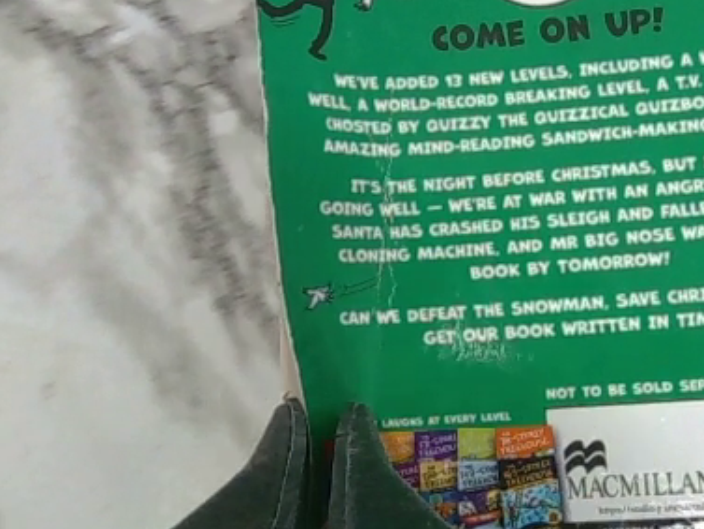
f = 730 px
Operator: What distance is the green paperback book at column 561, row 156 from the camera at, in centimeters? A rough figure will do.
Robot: 16 cm
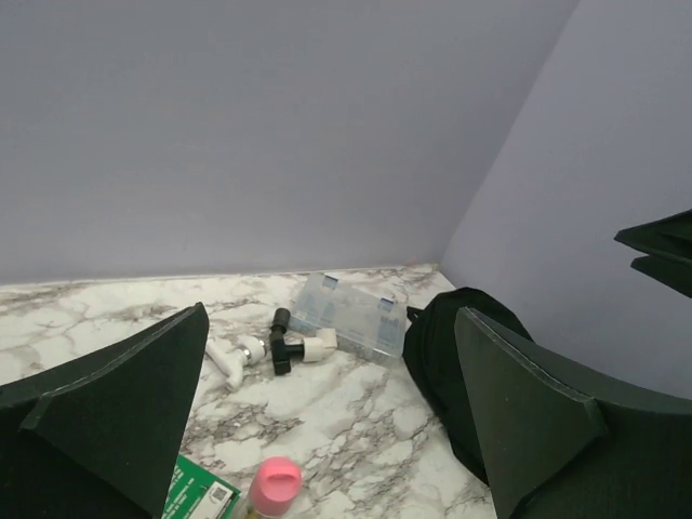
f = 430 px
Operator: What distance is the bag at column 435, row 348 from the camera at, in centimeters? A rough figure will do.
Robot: 71 cm
